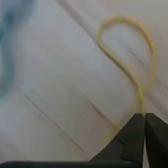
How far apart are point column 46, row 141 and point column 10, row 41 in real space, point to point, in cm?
About 6.3 cm
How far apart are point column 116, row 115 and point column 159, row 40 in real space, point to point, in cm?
About 5.4 cm
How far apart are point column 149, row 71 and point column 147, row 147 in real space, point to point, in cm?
About 4.8 cm
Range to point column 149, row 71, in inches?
About 4.7 in
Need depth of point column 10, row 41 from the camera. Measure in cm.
About 13.0 cm
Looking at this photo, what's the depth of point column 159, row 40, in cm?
About 11.9 cm
